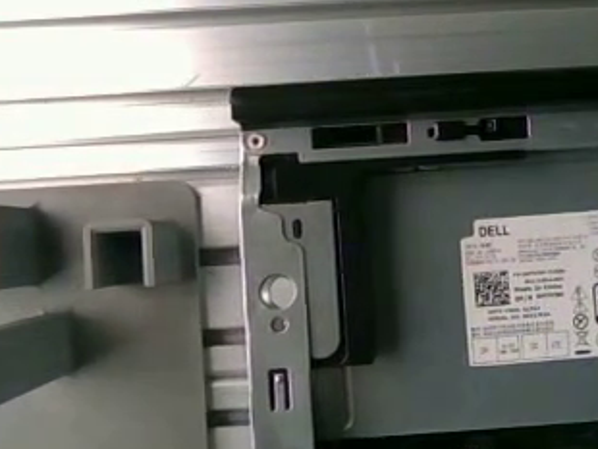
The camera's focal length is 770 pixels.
am i right that the point at (x=554, y=284) is further from camera than the holder plate at (x=180, y=236)
(a) No
(b) Yes
Answer:
(a) No
How far off is the point at (x=128, y=313) from whoever took this picture?
(a) 108 millimetres
(b) 386 millimetres
(c) 730 millimetres
(d) 204 millimetres
Answer:
(b) 386 millimetres
Can you estimate how far the point at (x=224, y=428) is from the holder plate at (x=180, y=236)?
(a) 190 millimetres
(b) 371 millimetres
(c) 50 millimetres
(d) 97 millimetres
Answer:
(d) 97 millimetres
Quick one: depth of the point at (x=407, y=18)?
(a) 805 millimetres
(b) 376 millimetres
Answer:
(b) 376 millimetres
